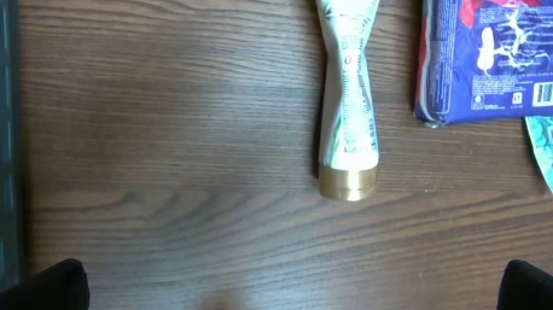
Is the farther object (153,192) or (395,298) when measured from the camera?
(395,298)

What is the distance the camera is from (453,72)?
292 mm

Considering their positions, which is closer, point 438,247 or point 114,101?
point 114,101

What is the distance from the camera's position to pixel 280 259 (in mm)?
353

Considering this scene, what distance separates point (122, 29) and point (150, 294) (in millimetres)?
221

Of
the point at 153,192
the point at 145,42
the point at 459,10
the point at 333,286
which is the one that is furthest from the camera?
the point at 333,286

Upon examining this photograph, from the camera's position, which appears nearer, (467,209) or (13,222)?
(13,222)

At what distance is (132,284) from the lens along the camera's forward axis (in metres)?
0.338

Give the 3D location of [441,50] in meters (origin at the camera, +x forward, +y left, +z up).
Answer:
(0.294, -0.127, 0.081)

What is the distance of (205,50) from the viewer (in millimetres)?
315

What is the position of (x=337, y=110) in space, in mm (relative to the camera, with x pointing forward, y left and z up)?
(290, -46, 33)

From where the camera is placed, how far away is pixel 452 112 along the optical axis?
0.981 feet

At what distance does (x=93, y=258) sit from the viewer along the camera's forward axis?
0.330 meters

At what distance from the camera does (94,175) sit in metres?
0.319

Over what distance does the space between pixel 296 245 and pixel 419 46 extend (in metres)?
0.203

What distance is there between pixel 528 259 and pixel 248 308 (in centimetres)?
28.5

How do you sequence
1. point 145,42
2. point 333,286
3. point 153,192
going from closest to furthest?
point 145,42 < point 153,192 < point 333,286

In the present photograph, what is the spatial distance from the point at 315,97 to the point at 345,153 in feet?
0.213

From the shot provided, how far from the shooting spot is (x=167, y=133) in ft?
1.055

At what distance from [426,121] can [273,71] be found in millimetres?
136

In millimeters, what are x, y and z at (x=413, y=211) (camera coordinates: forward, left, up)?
(365, -128, -53)

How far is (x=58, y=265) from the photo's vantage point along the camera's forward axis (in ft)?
0.294

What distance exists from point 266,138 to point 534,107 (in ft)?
0.716
